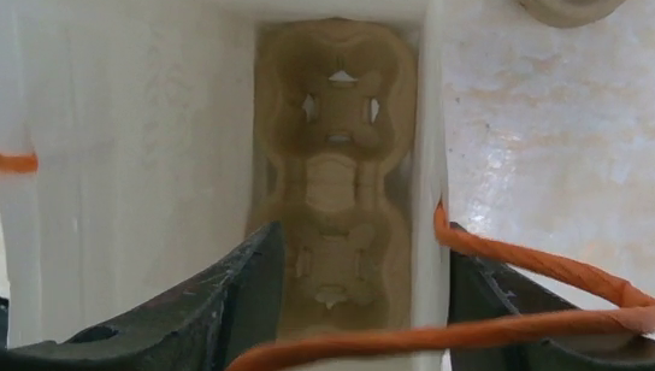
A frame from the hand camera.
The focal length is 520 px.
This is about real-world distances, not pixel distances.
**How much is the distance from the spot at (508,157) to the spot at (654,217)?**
4.8 in

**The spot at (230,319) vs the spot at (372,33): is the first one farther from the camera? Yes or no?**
No

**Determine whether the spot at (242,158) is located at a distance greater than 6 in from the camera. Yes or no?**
Yes

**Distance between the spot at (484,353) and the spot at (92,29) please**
5.6 in

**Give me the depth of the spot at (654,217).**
14.7 in

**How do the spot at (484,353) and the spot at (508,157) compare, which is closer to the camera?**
The spot at (484,353)

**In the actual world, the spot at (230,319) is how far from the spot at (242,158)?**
9.7 in

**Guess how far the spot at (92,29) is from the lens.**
6.3 in

